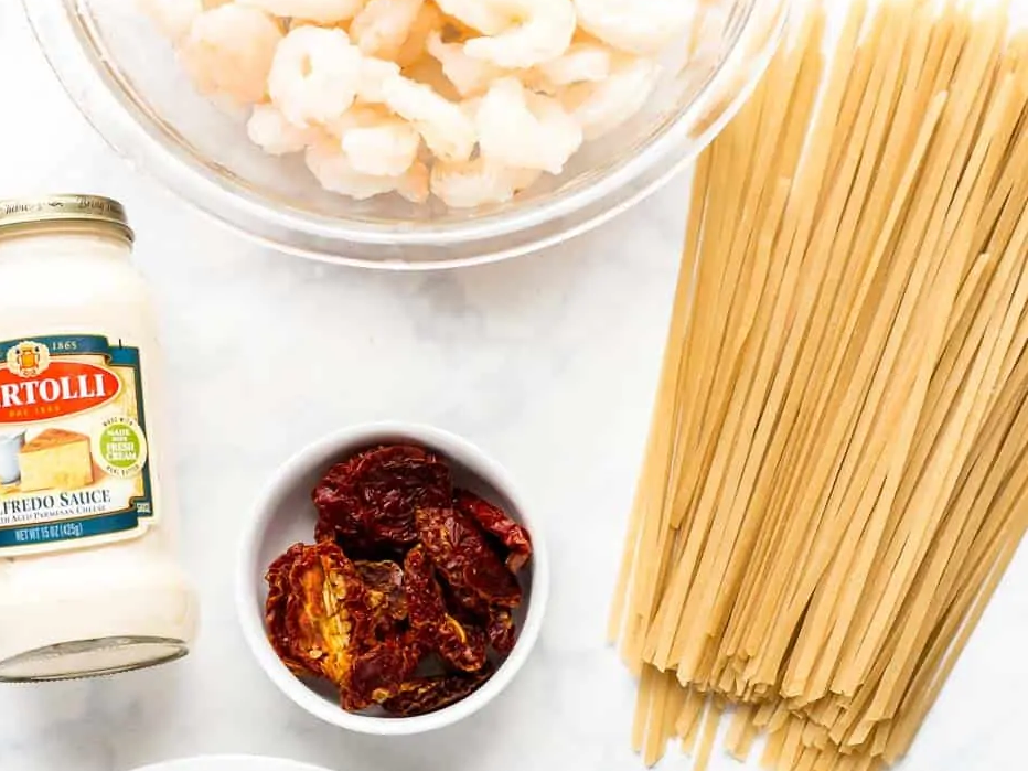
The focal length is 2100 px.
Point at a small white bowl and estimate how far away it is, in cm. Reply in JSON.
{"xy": [300, 525], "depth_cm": 67.6}
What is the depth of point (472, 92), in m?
0.606
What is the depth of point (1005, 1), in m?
0.645
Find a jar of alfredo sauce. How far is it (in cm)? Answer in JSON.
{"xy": [56, 443], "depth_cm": 60.4}
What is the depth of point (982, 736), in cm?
68.2
